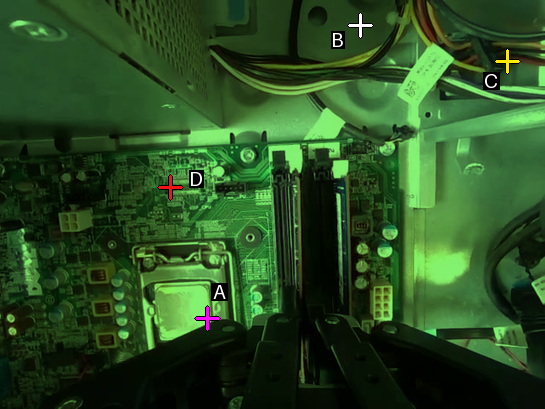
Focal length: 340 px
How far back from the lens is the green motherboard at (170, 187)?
It's roughly 17.7 centimeters from the lens.
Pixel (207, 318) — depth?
Its depth is about 18.2 centimeters.
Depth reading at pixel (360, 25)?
Close to 17.6 centimeters.
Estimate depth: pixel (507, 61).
It's roughly 17.0 centimeters from the lens.
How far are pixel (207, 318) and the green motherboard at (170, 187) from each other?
That's roughly 7.3 centimeters.
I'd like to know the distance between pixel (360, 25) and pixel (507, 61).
I'd say 7.7 centimeters.
